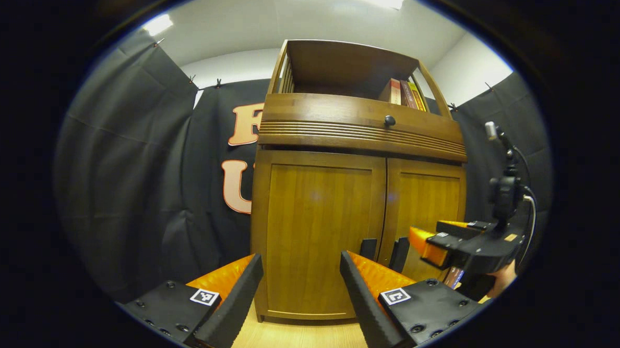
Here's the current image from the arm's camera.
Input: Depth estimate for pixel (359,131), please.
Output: It's about 334 mm away.
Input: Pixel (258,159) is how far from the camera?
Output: About 333 mm.
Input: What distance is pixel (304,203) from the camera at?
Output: Around 323 mm.
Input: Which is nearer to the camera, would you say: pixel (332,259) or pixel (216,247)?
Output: Pixel (332,259) is the nearer one.
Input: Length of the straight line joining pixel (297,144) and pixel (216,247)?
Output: That's roughly 970 mm.
